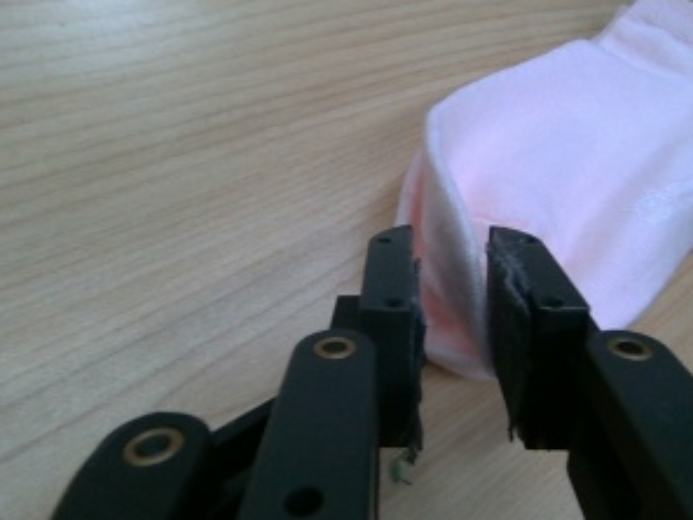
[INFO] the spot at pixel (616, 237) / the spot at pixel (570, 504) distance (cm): 6.3
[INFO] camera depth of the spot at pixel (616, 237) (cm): 11.7
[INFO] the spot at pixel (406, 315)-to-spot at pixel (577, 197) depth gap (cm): 5.0
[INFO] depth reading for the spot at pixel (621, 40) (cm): 17.4
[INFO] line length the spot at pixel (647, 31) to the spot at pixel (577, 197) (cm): 9.9
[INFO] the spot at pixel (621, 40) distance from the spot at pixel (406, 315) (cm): 16.2
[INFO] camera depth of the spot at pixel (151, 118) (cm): 12.9
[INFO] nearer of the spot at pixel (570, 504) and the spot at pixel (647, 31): spot at pixel (570, 504)
